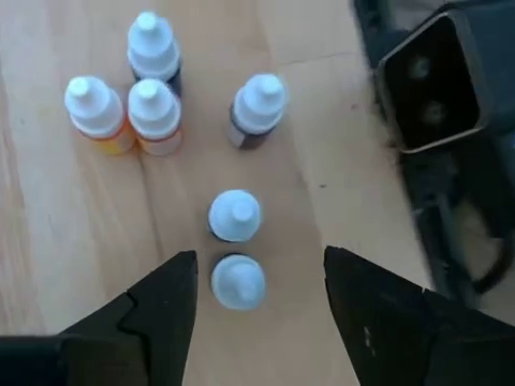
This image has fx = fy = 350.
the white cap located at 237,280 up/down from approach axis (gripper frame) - Down: 0.4cm
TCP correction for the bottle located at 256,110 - Left: 0.0cm; up: 4.3cm
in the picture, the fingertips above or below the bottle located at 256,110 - Below
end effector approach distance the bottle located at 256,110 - 2.0cm
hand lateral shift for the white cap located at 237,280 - Left: 0.7cm
